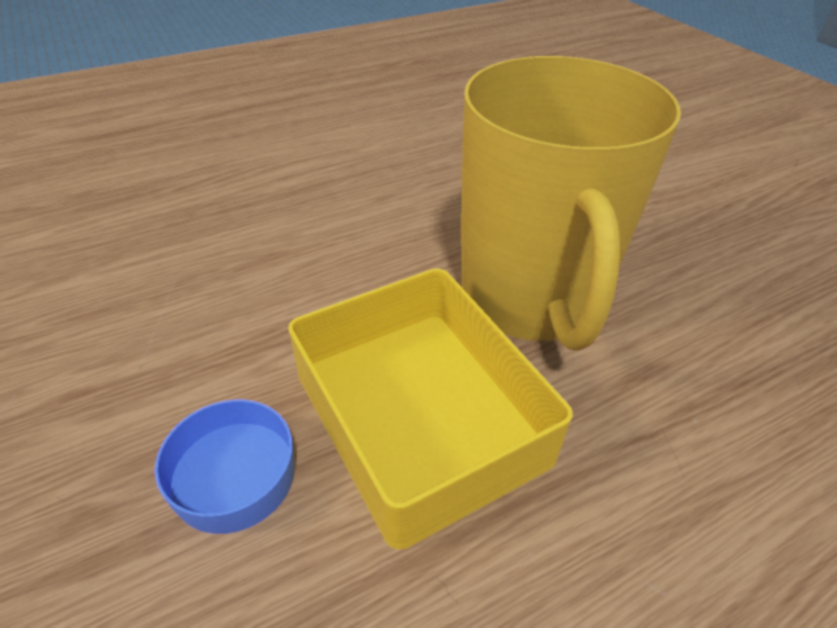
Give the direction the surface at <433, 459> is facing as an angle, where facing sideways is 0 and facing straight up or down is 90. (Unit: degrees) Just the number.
90
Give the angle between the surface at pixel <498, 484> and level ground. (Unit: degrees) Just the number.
90
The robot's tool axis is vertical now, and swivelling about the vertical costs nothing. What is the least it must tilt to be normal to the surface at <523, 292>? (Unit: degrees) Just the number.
86
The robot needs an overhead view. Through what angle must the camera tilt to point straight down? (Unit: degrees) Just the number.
45
